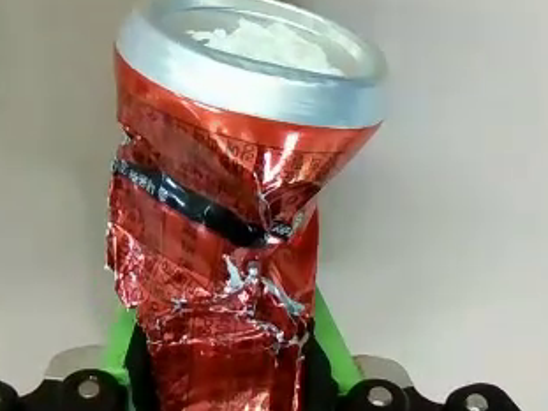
Is the camera closer to point (473, 290) than to point (25, 298)? Write 1 for yes and 0 for no. 0
Distance between point (492, 152) and point (312, 339) please
Measure in m. 0.078 metres.
Between point (312, 339) and point (515, 272), which is at greater depth? Point (515, 272).
